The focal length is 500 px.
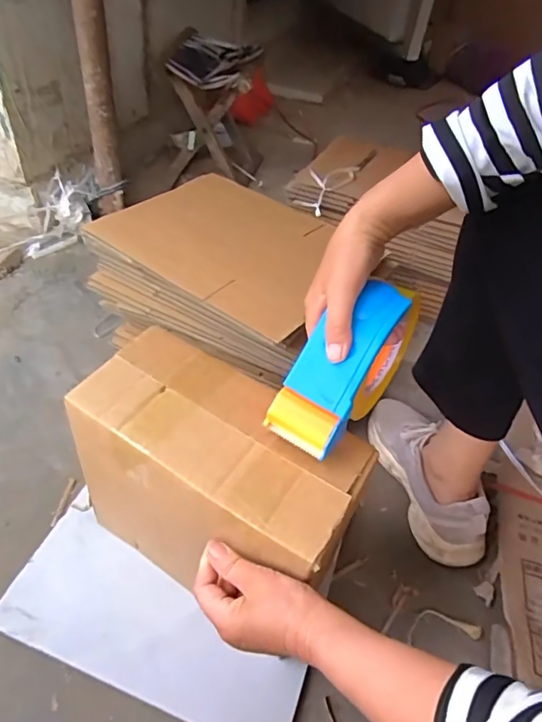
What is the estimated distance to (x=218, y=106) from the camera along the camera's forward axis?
3.464 ft

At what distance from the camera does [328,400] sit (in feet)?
1.360

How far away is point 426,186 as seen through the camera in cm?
39.4

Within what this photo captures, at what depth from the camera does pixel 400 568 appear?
618mm

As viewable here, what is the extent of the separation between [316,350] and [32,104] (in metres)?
0.781

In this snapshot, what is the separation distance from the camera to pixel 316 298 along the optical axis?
436mm

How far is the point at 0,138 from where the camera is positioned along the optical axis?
2.879 feet

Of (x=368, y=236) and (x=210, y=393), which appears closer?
(x=368, y=236)

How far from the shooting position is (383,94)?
67.53 inches

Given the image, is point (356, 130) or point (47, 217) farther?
point (356, 130)

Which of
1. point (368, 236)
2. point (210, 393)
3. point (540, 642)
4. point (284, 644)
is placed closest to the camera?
point (284, 644)

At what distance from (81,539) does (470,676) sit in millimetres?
457

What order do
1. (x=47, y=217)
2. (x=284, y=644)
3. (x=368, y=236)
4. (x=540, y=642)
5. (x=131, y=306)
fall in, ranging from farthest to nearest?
(x=47, y=217)
(x=131, y=306)
(x=540, y=642)
(x=368, y=236)
(x=284, y=644)

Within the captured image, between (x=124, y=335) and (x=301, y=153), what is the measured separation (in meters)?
0.926

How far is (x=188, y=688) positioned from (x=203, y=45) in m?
1.173

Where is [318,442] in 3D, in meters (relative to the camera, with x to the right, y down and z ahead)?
(0.039, 0.067, 0.415)

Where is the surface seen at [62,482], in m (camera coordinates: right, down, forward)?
(-0.272, 0.158, 0.654)

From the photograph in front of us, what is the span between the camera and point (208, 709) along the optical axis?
19.31 inches

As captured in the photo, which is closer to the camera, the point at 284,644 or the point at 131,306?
the point at 284,644

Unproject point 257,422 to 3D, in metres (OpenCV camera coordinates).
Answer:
(-0.012, 0.055, 0.445)

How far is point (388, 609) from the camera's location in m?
0.584

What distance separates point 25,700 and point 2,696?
0.023 metres

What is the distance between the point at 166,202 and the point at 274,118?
83.3 centimetres
